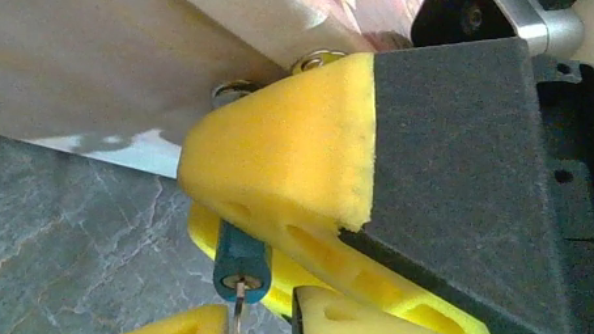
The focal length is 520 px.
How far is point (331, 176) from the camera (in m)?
0.082
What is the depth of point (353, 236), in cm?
7.8
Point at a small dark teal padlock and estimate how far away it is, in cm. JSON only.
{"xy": [241, 259], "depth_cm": 9.5}
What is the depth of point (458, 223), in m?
0.076
